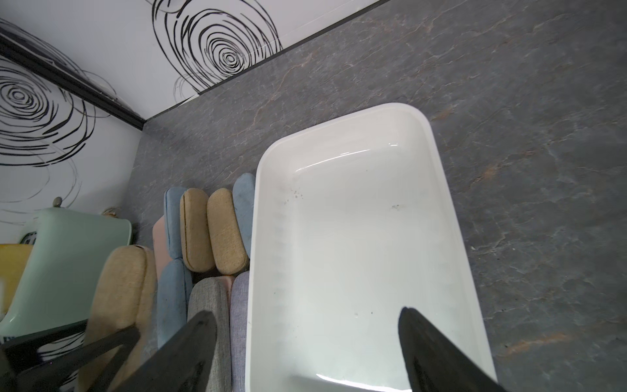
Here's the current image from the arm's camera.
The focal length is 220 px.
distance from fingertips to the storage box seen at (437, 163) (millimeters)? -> 217 millimeters
